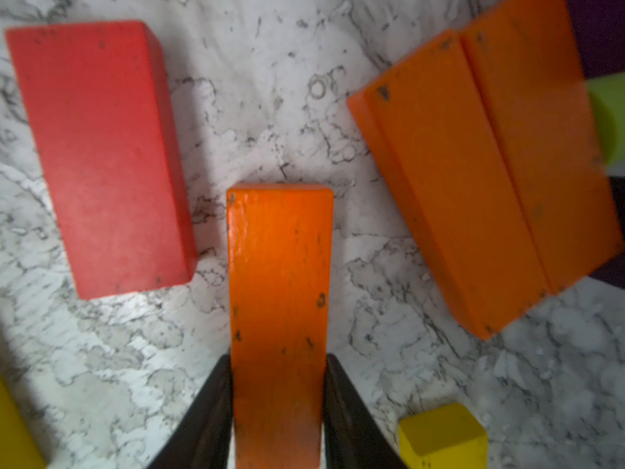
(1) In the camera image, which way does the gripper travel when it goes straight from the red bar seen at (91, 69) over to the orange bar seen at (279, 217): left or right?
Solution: Right.
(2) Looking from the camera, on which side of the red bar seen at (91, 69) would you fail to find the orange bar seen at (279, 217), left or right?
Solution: Left.
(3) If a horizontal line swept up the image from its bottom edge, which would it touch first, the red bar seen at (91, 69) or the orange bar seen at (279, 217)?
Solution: The orange bar.
